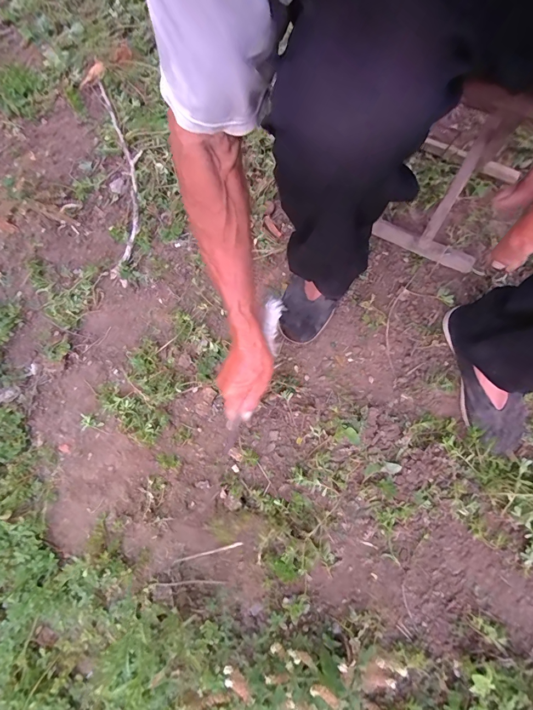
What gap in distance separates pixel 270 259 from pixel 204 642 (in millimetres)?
652

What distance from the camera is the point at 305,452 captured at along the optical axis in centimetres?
59.1

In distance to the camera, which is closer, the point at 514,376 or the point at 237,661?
the point at 514,376

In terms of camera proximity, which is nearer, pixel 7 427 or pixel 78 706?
pixel 78 706

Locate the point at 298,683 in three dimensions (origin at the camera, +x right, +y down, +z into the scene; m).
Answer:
(0.042, 0.442, 0.468)

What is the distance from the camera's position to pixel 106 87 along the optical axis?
0.76 meters

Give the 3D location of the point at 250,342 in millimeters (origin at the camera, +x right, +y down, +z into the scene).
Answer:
(-22, -17, 468)

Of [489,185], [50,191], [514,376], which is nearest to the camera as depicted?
[514,376]

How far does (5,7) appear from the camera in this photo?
93.4cm

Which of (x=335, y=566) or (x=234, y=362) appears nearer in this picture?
(x=234, y=362)

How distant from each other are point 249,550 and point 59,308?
0.58 metres

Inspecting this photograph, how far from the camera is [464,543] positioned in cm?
56.3

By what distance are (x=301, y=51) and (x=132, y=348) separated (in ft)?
1.85

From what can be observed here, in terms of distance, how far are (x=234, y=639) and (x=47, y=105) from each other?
1.15 meters

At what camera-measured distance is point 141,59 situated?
78.9cm

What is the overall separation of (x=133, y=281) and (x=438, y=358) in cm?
60.5

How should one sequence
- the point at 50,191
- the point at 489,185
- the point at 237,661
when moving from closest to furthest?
the point at 237,661, the point at 489,185, the point at 50,191

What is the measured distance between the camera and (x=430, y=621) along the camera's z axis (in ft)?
1.77

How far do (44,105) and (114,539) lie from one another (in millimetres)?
960

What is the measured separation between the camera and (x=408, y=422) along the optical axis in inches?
23.47

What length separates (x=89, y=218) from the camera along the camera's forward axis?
0.76 metres

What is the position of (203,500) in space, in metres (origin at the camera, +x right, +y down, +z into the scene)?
(-0.104, 0.241, 0.575)

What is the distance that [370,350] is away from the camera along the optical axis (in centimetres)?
64.4
